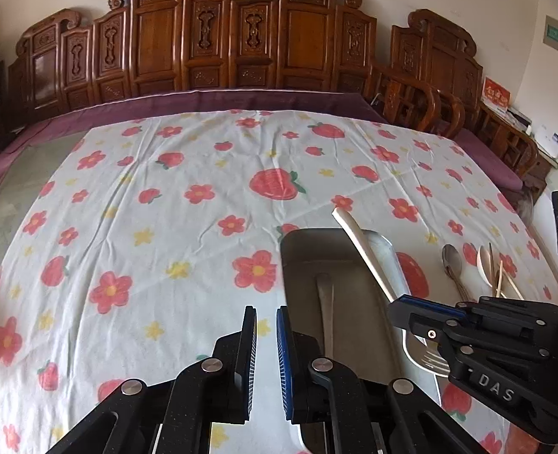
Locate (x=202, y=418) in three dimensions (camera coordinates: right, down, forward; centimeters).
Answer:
(-1.9, 4.9, 5.2)

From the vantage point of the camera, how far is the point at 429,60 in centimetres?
104.7

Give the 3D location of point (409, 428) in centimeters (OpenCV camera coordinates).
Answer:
(3.5, 5.1, 4.6)

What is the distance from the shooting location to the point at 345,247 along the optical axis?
0.284 m

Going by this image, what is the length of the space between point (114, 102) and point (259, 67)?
0.709m

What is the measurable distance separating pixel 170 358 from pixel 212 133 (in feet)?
1.413

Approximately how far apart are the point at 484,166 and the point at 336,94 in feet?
2.436

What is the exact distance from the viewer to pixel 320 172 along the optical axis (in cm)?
43.2

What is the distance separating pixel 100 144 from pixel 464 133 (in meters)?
1.595

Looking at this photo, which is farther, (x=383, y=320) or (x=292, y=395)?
(x=383, y=320)

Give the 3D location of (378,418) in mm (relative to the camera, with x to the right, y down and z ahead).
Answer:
(32, 57, 60)

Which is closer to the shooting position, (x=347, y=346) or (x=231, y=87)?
(x=347, y=346)

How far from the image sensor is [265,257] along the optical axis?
0.298 meters

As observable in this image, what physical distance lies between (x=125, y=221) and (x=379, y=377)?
363 mm

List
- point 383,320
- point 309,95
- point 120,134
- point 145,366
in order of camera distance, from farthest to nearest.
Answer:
1. point 309,95
2. point 120,134
3. point 383,320
4. point 145,366

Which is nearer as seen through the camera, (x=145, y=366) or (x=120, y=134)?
(x=145, y=366)

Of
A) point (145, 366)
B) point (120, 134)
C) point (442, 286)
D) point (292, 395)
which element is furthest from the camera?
point (120, 134)

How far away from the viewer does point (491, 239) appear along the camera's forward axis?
14.87 inches

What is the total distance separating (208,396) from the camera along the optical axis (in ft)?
0.209

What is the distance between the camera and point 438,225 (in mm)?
377

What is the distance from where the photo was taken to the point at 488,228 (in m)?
0.400

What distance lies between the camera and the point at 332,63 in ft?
3.500

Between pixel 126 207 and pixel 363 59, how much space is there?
1264 millimetres
